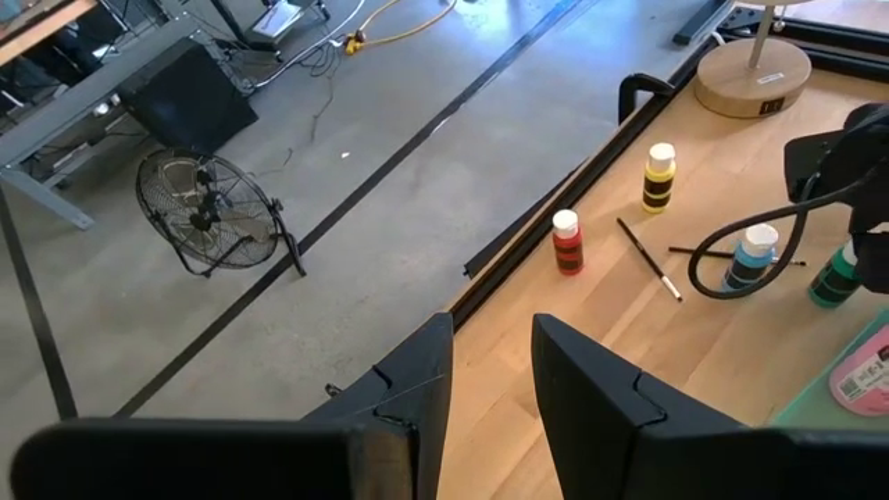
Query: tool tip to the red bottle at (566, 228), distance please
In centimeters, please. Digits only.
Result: 42.1
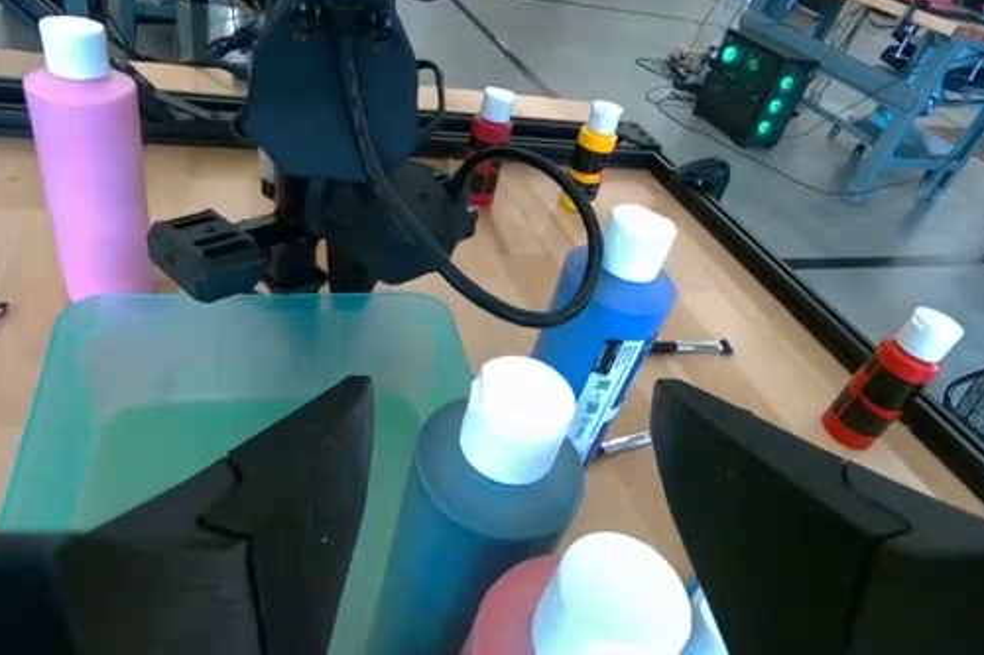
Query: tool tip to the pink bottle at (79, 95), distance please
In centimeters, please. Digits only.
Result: 29.6
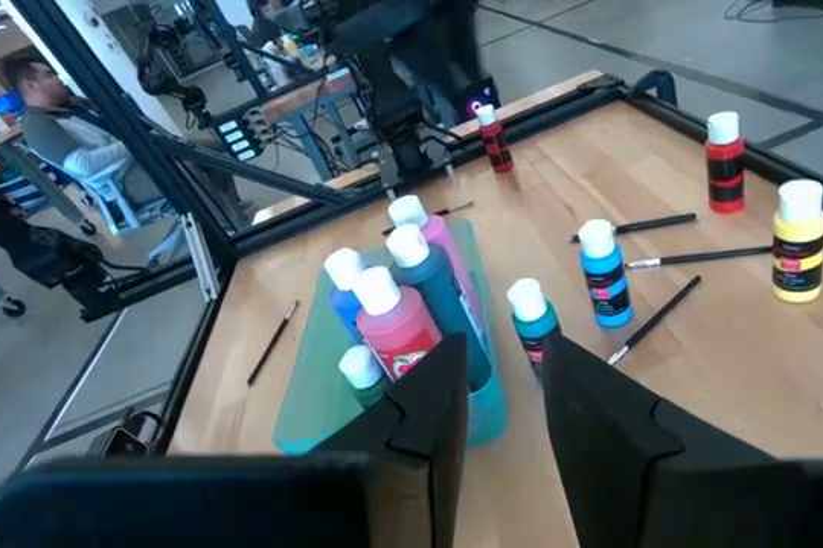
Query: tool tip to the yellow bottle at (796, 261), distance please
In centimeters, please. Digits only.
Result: 36.0
